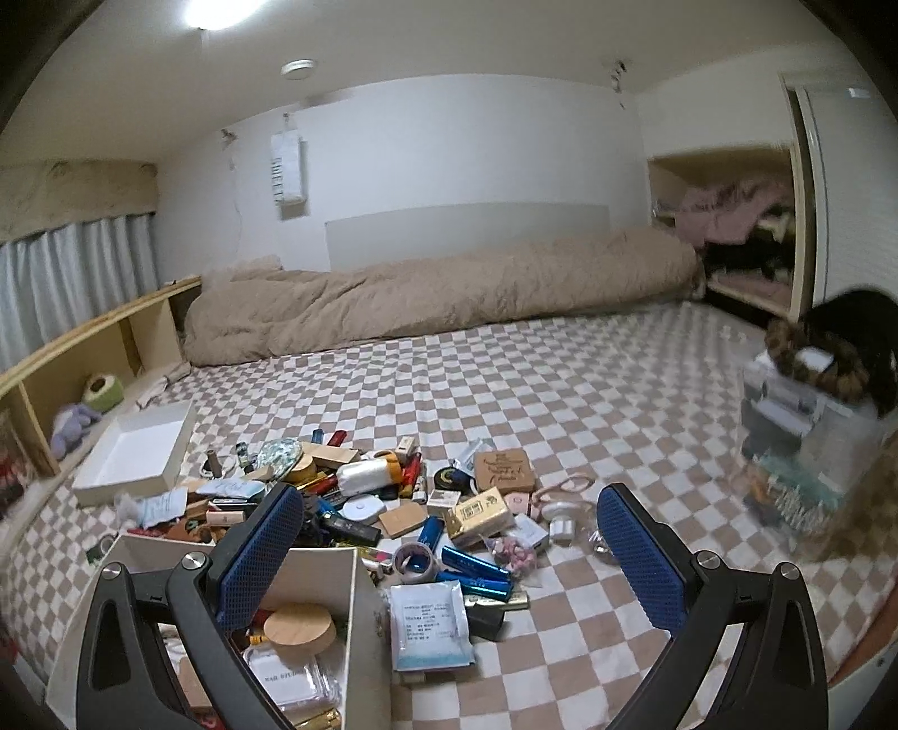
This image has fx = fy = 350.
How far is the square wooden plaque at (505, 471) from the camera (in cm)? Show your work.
Actual size ≈ 7.9 cm
Opposite edges: (474, 474), (533, 470)
Size in the image = √((533 − 474)² + (474 − 470)²) = 59 px
Distance from the camera = focal length × actual size ÷ size in the image = 350 × 7.9 ÷ 59 = 46.9 cm
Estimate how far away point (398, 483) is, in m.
0.46
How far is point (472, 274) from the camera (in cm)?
103.6
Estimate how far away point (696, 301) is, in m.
1.02
